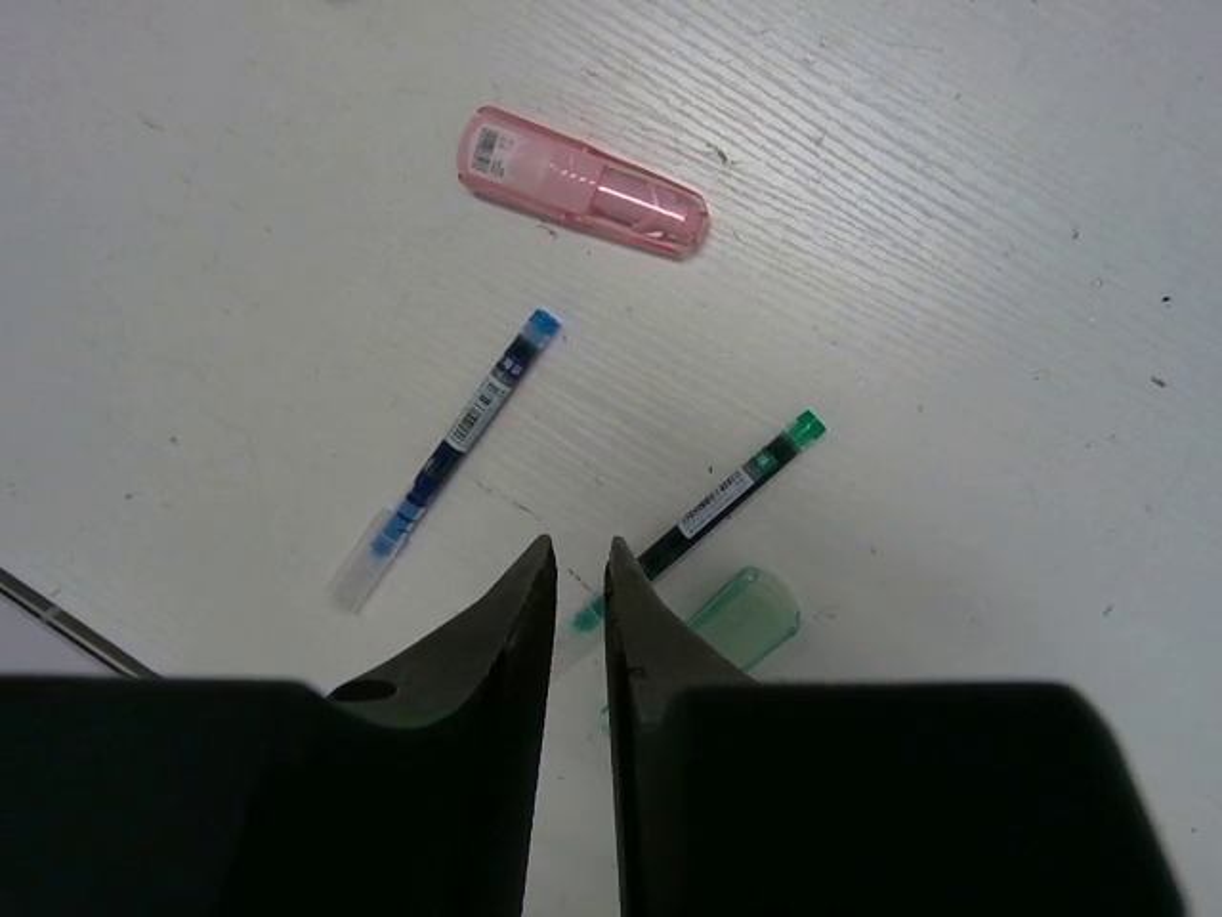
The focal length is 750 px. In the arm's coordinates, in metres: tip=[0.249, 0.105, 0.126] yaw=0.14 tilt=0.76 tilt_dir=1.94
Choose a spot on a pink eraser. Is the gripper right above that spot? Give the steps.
Pink eraser: at (583, 182)
Spot straight below the gripper: (663, 468)
Offset right in the picture ≈ -0.026 m
Offset up in the picture ≈ 0.095 m
Picture right, in the arm's axes = (cos(yaw), sin(yaw)) = (cos(0.14), sin(0.14)) = (0.990, 0.140)
Picture up, in the arm's axes = (-sin(yaw), cos(yaw)) = (-0.140, 0.990)
Move = offset right × picture right + offset up × picture up = -0.026 × (0.990, 0.140) + 0.095 × (-0.140, 0.990) = (-0.039, 0.090) m
Goal = tip + move = (0.249, 0.105) + (-0.039, 0.090) = (0.210, 0.195) m
Distance to move = √((-0.039)² + 0.090²) = 0.098 m
Lined up (within 0.02 m)? 0.098 ≥ 0.02, so no
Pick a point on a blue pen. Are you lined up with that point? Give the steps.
Blue pen: at (443, 461)
Spot straight below the gripper: (663, 468)
Offset right in the picture ≈ -0.079 m
Offset up in the picture ≈ 0.001 m
Picture right, in the arm's axes = (cos(yaw), sin(yaw)) = (cos(0.14), sin(0.14)) = (0.990, 0.140)
Picture up, in the arm's axes = (-sin(yaw), cos(yaw)) = (-0.140, 0.990)
Move = offset right × picture right + offset up × picture up = -0.079 × (0.990, 0.140) + 0.001 × (-0.140, 0.990) = (-0.078, -0.010) m
Goal = tip + move = (0.249, 0.105) + (-0.078, -0.010) = (0.171, 0.095) m
Distance to move = √((-0.078)² + (-0.010)²) = 0.079 m
Lined up (within 0.02 m)? 0.079 ≥ 0.02, so no
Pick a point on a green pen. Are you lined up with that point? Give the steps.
Green pen: at (716, 501)
Spot straight below the gripper: (663, 468)
Offset right in the picture ≈ 0.019 m
Offset up in the picture ≈ -0.009 m
Picture right, in the arm's axes = (cos(yaw), sin(yaw)) = (cos(0.14), sin(0.14)) = (0.990, 0.140)
Picture up, in the arm's axes = (-sin(yaw), cos(yaw)) = (-0.140, 0.990)
Move = offset right × picture right + offset up × picture up = 0.019 × (0.990, 0.140) + (-0.009) × (-0.140, 0.990) = (0.020, -0.006) m
Goal = tip + move = (0.249, 0.105) + (0.020, -0.006) = (0.269, 0.099) m
Distance to move = √(0.020² + (-0.006)²) = 0.021 m
Lined up (within 0.02 m)? 0.021 ≥ 0.02, so no
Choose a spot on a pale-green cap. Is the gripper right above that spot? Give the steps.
Pale-green cap: at (745, 616)
Spot straight below the gripper: (663, 468)
Offset right in the picture ≈ 0.031 m
Offset up in the picture ≈ -0.048 m
Picture right, in the arm's axes = (cos(yaw), sin(yaw)) = (cos(0.14), sin(0.14)) = (0.990, 0.140)
Picture up, in the arm's axes = (-sin(yaw), cos(yaw)) = (-0.140, 0.990)
Move = offset right × picture right + offset up × picture up = 0.031 × (0.990, 0.140) + (-0.048) × (-0.140, 0.990) = (0.037, -0.043) m
Goal = tip + move = (0.249, 0.105) + (0.037, -0.043) = (0.286, 0.062) m
Distance to move = √(0.037² + (-0.043)²) = 0.057 m
Lined up (within 0.02 m)? 0.057 ≥ 0.02, so no
